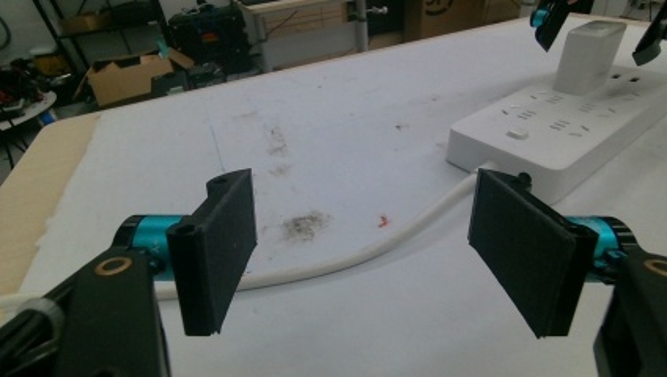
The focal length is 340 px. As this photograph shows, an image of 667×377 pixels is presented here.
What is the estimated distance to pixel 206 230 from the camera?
0.073 meters

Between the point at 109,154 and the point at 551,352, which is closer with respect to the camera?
the point at 551,352

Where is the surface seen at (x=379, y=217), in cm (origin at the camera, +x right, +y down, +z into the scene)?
(3.1, 2.0, 23.3)

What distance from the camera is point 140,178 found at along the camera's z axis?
305 mm

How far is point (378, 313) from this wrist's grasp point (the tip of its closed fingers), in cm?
8.6

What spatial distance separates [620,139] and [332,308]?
24.6 centimetres

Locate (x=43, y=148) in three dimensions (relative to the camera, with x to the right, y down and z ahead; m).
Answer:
(-0.358, -0.050, 0.418)

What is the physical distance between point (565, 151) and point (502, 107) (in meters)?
0.074

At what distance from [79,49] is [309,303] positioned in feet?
10.686

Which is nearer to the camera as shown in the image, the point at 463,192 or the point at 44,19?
the point at 463,192

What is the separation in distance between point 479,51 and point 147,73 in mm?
2106

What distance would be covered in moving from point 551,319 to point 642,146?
28.6 cm

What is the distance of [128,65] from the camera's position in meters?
2.176

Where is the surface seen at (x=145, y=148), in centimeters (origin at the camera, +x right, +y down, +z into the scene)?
(-19.5, -4.2, 35.2)

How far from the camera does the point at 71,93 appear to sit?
2.496 metres

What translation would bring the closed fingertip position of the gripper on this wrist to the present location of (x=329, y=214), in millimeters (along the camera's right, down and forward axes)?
(-13, 11, 128)

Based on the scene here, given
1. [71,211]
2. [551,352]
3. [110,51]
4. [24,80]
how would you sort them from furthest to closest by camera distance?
[110,51], [24,80], [71,211], [551,352]

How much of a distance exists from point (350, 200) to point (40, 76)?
3.125 metres

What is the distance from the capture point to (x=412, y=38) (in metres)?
2.518

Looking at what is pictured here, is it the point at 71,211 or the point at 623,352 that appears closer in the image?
the point at 623,352

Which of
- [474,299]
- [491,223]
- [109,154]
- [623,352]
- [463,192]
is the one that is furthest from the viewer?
[109,154]

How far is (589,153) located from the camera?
0.223 m

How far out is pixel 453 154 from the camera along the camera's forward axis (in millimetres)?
268

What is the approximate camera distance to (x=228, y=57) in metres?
2.509

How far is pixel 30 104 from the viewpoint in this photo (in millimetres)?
2184

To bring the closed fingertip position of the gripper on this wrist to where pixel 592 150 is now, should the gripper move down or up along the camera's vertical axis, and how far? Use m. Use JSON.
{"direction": "up", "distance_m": 0.033}

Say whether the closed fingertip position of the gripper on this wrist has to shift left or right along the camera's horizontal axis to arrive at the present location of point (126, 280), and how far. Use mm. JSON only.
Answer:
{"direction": "left", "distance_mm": 48}
